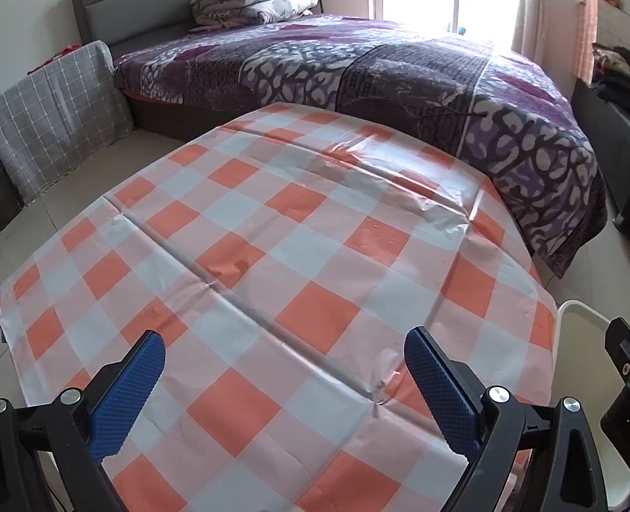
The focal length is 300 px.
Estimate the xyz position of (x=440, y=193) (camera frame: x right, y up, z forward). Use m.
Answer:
(0.164, 0.080, 0.361)

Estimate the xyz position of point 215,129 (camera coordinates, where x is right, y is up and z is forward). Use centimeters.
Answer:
(-18.2, 23.6, 50.3)

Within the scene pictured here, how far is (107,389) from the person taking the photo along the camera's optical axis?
65 millimetres

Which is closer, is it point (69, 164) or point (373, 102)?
point (373, 102)

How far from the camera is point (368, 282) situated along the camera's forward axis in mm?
287

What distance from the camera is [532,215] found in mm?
437

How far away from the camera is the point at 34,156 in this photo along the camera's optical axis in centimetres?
78.7

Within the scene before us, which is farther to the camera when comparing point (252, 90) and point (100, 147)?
point (100, 147)

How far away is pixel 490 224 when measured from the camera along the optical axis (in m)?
0.345

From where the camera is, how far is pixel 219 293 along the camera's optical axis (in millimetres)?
278

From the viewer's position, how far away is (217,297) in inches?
10.84

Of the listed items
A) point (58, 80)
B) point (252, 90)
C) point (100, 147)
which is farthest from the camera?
point (100, 147)

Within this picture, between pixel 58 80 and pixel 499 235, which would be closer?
pixel 499 235

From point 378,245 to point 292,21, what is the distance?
5.626 ft

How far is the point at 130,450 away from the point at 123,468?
0.062ft

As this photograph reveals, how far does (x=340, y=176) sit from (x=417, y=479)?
0.350 meters

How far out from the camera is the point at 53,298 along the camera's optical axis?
26.3cm

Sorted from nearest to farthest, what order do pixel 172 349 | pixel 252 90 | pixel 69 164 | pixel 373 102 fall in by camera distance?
pixel 172 349 → pixel 373 102 → pixel 252 90 → pixel 69 164

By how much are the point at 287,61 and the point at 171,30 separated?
142.2 centimetres

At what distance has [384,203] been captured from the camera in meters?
0.355

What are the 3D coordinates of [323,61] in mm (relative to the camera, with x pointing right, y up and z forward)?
(28, 424, 559)

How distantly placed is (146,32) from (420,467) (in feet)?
6.704

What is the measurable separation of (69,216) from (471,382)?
1.150 meters
